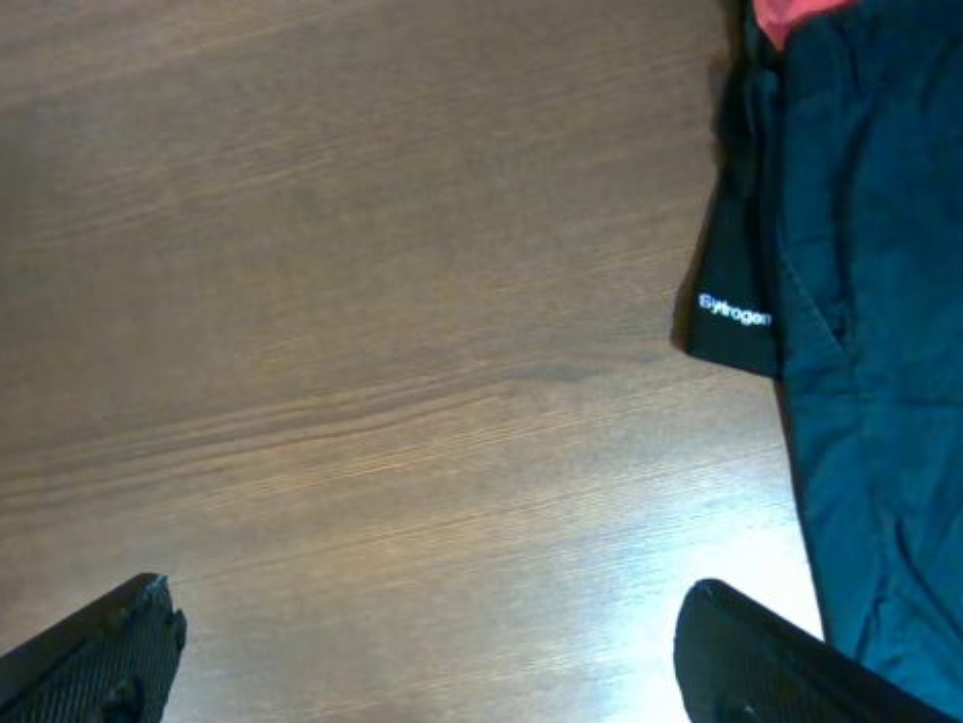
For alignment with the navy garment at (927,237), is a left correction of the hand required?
Nope
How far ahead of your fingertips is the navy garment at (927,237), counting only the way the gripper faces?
Roughly 312 millimetres
